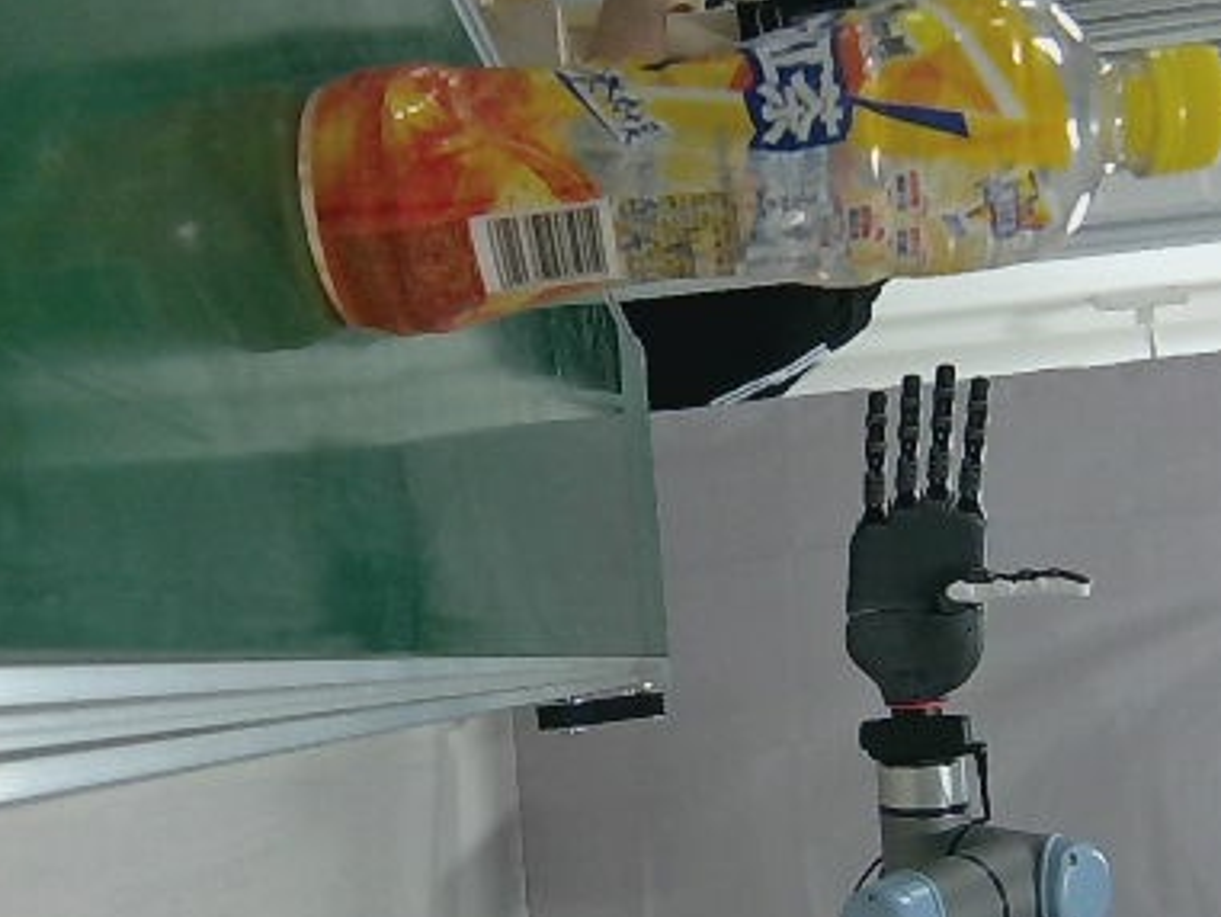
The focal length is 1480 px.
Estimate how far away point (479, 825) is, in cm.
140.3
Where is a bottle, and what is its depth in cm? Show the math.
Position in the image: (934, 133)
Endpoints: (751, 41), (783, 279)
Size in the image = sqrt((783 - 751)**2 + (279 - 41)**2) = 240 px
Real size ~ 5.7 cm
Distance from the camera = focal length * real size / size in the image = 1480 * 5.7 / 240 = 35.1 cm
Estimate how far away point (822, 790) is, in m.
1.567
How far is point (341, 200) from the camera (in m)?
0.348
